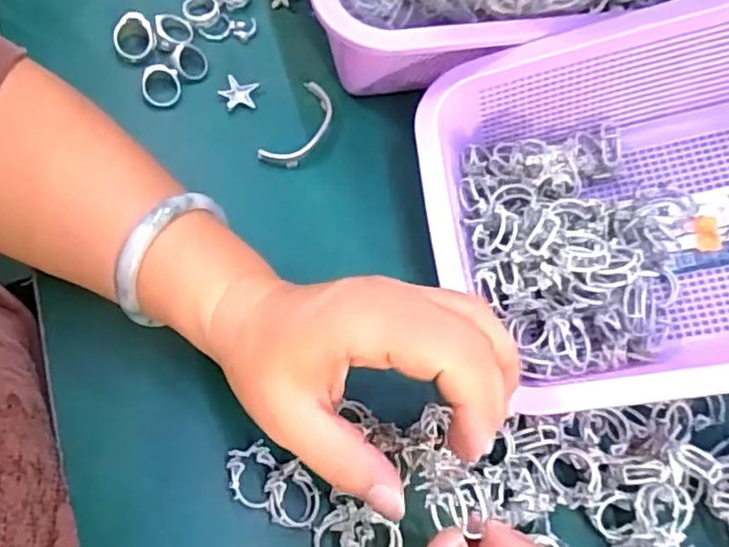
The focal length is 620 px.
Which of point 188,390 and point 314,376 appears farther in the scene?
point 188,390

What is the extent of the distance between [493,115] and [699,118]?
11.8 centimetres

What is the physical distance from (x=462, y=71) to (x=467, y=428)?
0.213 m

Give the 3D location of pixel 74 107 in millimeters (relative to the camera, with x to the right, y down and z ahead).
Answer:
(-139, -78, 288)

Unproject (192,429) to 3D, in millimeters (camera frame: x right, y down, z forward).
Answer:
(-90, 82, 312)

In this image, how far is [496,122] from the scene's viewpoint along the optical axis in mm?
378

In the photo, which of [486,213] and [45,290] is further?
[486,213]

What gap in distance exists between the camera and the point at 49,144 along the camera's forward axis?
27.5cm

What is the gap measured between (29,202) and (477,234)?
0.732 ft

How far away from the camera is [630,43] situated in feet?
1.140

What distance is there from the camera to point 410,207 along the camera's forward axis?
394mm

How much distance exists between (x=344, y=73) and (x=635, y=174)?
0.177 m

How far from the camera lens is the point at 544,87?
36.4 centimetres

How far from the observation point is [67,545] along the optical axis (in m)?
0.257

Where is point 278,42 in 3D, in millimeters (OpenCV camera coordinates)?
(-59, -151, 417)

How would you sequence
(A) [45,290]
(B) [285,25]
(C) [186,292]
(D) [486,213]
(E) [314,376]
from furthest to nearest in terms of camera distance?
(B) [285,25], (D) [486,213], (A) [45,290], (C) [186,292], (E) [314,376]

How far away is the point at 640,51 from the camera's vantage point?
0.353 metres

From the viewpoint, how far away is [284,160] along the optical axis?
1.224 ft

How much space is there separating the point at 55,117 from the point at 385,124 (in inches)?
7.70

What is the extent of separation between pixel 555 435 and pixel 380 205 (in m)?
0.167

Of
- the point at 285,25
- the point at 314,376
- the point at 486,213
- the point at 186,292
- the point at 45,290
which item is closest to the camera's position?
the point at 314,376

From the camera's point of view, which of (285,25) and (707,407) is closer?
(707,407)

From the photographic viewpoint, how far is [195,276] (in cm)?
26.2
